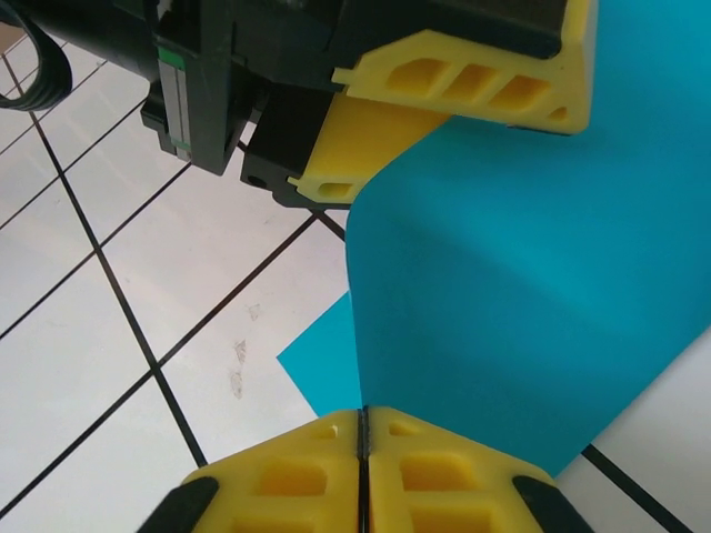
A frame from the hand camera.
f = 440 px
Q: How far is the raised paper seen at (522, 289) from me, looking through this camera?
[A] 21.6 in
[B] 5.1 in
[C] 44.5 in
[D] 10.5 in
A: B
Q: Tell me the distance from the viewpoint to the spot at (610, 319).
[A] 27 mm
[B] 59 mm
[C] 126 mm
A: C
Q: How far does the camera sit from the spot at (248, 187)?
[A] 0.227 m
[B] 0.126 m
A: A
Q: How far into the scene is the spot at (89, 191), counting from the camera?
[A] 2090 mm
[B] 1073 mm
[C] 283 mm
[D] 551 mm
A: C
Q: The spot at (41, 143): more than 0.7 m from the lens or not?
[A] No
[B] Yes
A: A
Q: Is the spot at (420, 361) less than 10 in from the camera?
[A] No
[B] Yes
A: B
